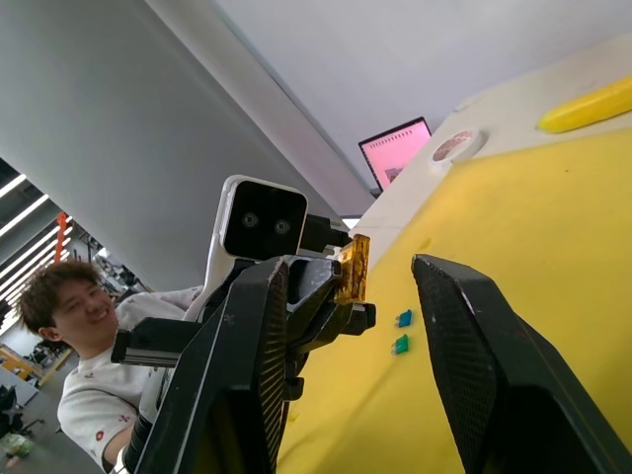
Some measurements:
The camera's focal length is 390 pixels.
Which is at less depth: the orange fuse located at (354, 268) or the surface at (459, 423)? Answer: the surface at (459, 423)
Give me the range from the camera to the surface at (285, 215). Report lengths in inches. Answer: 8.4 inches
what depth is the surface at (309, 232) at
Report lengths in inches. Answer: 8.9 inches
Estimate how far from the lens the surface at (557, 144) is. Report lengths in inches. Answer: 17.5 inches
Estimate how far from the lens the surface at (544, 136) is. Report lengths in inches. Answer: 20.0 inches
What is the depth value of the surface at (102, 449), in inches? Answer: 32.0 inches
